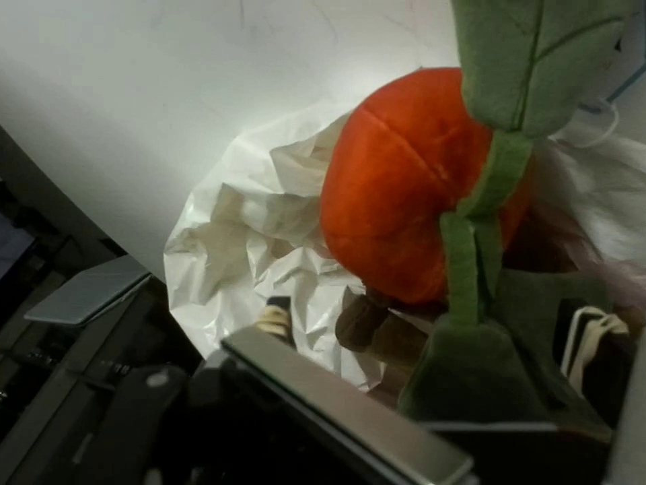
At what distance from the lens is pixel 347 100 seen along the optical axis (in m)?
0.220

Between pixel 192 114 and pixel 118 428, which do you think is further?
pixel 192 114

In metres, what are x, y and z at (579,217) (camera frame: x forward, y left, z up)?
(0.189, -0.099, 0.010)

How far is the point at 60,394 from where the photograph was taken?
3.532 metres

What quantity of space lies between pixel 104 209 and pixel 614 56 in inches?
15.85

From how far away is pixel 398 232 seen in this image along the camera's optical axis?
6.60 inches

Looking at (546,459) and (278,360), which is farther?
(278,360)

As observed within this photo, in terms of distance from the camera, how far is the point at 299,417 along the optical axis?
0.090m

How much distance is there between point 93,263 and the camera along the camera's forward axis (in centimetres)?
440.7

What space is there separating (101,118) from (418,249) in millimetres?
244

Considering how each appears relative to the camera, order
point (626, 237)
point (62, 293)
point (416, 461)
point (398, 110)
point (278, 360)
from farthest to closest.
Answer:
point (62, 293), point (626, 237), point (398, 110), point (278, 360), point (416, 461)

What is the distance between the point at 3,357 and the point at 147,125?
5.205 metres

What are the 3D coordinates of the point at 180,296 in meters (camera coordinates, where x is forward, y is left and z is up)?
(0.333, 0.096, -0.036)

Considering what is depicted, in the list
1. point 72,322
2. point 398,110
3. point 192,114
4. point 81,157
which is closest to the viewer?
point 398,110

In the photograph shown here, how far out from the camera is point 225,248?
0.303 meters

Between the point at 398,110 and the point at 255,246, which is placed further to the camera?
the point at 255,246

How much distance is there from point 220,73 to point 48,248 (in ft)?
15.177

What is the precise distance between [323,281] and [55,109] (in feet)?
0.703

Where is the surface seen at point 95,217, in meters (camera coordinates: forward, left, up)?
(0.462, 0.211, 0.023)

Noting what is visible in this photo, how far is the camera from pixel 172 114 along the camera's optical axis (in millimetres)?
285

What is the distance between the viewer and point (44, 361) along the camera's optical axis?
434.3 cm

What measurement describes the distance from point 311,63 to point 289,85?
0.020 meters

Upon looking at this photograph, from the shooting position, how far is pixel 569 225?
0.198 meters
